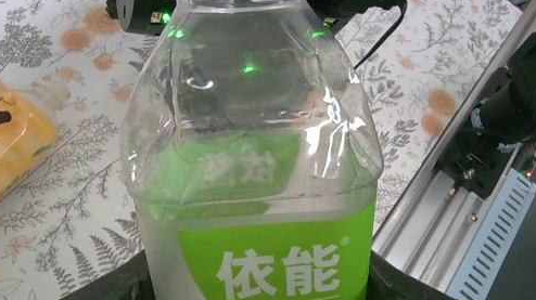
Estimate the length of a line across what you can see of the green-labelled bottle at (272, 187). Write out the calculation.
Physical span ~ 5.3 cm
Endpoints: (127, 187), (375, 187)
Apparent span = 375 - 127 = 248 px
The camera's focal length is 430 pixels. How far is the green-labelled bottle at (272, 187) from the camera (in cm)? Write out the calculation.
Depth = focal length * physical span / apparent span = 430 * 5.3 / 248 = 9.2 cm
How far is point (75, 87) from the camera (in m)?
0.425
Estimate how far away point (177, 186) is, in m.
0.084
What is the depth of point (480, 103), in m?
0.515
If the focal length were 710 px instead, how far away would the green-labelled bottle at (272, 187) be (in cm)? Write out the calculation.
Depth = focal length * physical span / apparent span = 710 * 5.3 / 248 = 15.2 cm
